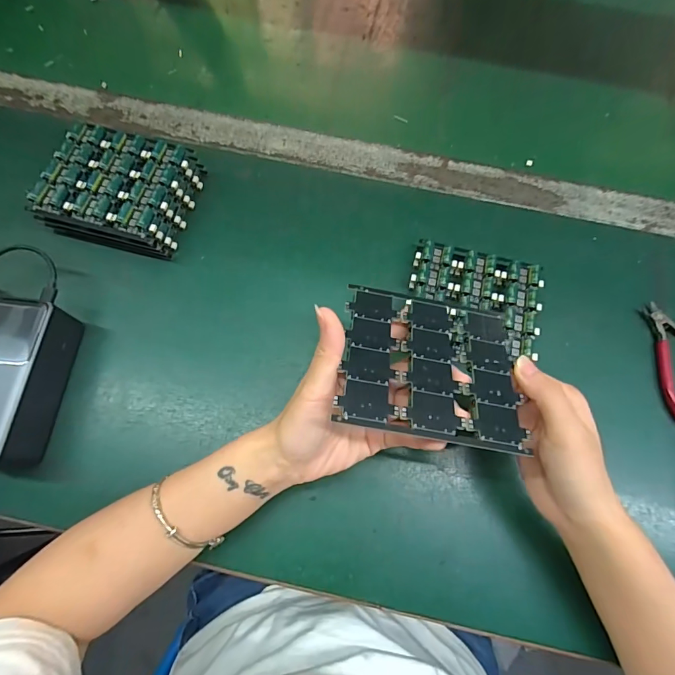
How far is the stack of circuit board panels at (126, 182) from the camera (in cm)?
39.6
